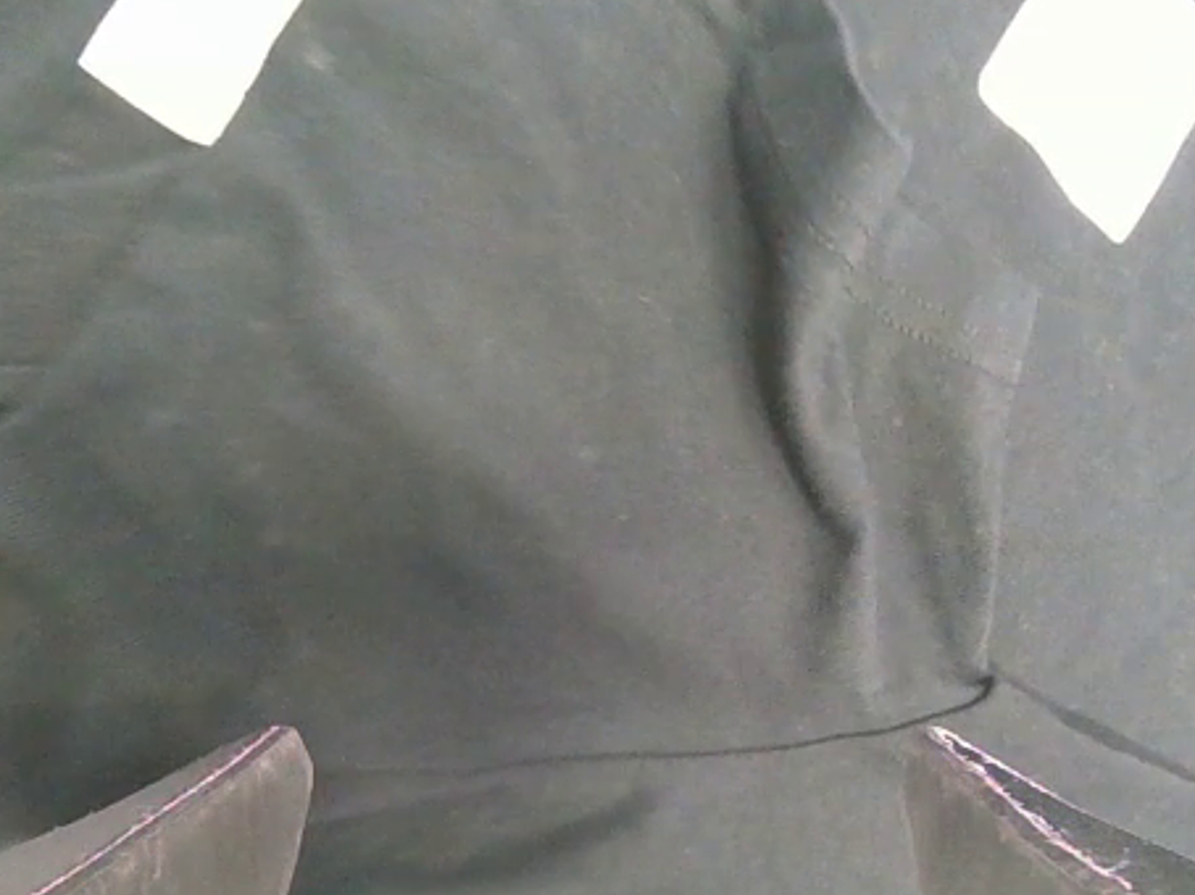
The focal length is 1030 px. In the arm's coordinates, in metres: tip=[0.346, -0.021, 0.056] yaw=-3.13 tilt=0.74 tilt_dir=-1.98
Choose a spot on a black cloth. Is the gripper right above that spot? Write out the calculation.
Black cloth: at (619, 411)
Spot straight below the gripper: (521, 670)
Error right in the image ≈ 0.019 m
Error up in the image ≈ 0.048 m
Image right, in the arm's axes = (cos(yaw), sin(yaw)) = (cos(-3.13), sin(-3.13)) = (-1.000, -0.012)
Image up, in the arm's axes = (-sin(yaw), cos(yaw)) = (0.012, -1.000)
Move = error right × image right + error up × image up = 0.019 × (-1.000, -0.012) + 0.048 × (0.012, -1.000) = (-0.018, -0.048) m
New position = tip + move = (0.346, -0.021) + (-0.018, -0.048) = (0.328, -0.069) m
Length of the move = √((-0.018)² + (-0.048)²) = 0.051 m
Lined up (within 0.02 m)? 0.051 ≥ 0.02, so no
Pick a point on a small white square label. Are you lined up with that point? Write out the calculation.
Small white square label: at (1104, 72)
Spot straight below the gripper: (521, 670)
Error right in the image ≈ 0.125 m
Error up in the image ≈ 0.119 m
Image right, in the arm's axes = (cos(yaw), sin(yaw)) = (cos(-3.13), sin(-3.13)) = (-1.000, -0.012)
Image up, in the arm's axes = (-sin(yaw), cos(yaw)) = (0.012, -1.000)
Move = error right × image right + error up × image up = 0.125 × (-1.000, -0.012) + 0.119 × (0.012, -1.000) = (-0.124, -0.120) m
New position = tip + move = (0.346, -0.021) + (-0.124, -0.120) = (0.222, -0.141) m
Length of the move = √((-0.124)² + (-0.120)²) = 0.173 m
Lined up (within 0.02 m)? 0.173 ≥ 0.02, so no
